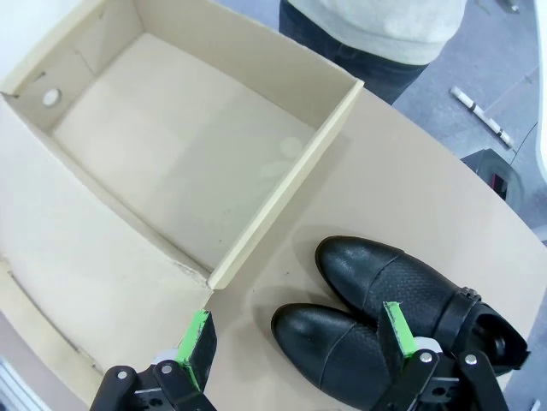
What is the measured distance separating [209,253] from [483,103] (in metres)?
1.66

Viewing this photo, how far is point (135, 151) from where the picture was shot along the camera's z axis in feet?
1.09

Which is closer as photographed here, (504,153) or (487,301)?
(487,301)

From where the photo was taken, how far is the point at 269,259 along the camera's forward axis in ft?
1.02

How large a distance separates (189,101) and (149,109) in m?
0.05

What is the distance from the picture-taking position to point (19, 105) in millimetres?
247

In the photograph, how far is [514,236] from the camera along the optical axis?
30.0 cm

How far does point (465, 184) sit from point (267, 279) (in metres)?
0.26

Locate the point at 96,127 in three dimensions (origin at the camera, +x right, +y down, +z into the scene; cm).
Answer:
(-21.0, -11.0, 33.9)

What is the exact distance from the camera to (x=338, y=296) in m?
0.29

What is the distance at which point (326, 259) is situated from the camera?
28.1 centimetres

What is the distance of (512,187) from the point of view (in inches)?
32.13

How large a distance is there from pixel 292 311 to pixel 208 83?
27.1cm

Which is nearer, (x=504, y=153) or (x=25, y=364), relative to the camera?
(x=25, y=364)

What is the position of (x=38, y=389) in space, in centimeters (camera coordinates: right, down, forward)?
(-30.5, 23.3, 28.8)

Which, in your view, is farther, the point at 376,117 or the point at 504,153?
the point at 504,153

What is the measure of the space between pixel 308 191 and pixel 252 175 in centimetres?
6.1

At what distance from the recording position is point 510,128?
1231 mm

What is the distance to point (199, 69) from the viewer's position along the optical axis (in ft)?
1.15

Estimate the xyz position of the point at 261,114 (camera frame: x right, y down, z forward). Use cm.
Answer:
(-0.4, -11.4, 33.9)

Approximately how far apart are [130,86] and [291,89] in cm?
20.7
